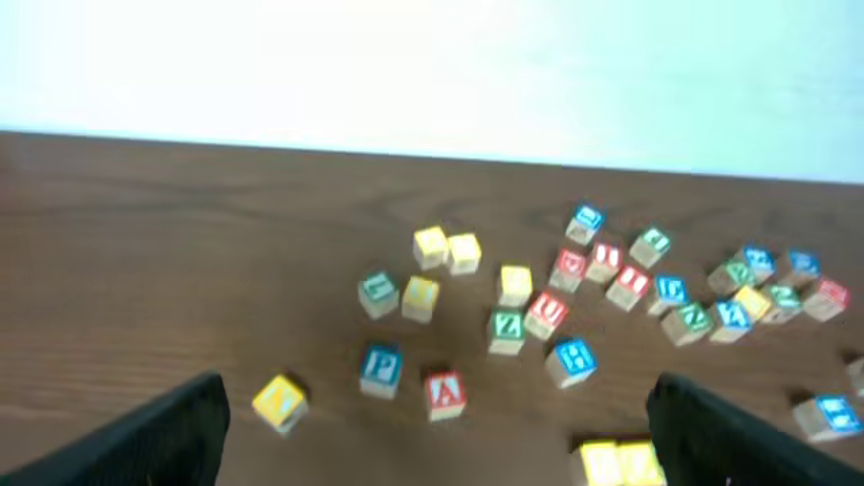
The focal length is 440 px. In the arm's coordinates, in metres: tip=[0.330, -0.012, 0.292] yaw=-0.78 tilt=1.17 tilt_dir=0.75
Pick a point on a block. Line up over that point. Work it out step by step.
Block: at (443, 392)
Where the gripper would land: below the picture
Error right in the picture ≈ 0.037 m
Error up in the picture ≈ 0.111 m
Picture right, in the arm's axes = (cos(yaw), sin(yaw)) = (cos(-0.78), sin(-0.78)) = (0.711, -0.703)
Picture up, in the arm's axes = (-sin(yaw), cos(yaw)) = (0.703, 0.711)
Move = error right × picture right + error up × picture up = 0.037 × (0.711, -0.703) + 0.111 × (0.703, 0.711) = (0.104, 0.053) m
Goal = tip + move = (0.330, -0.012) + (0.104, 0.053) = (0.434, 0.041) m
Distance to move = √(0.104² + 0.053²) = 0.117 m
Already lined up (within 0.02 m)? 0.117 ≥ 0.02, so no
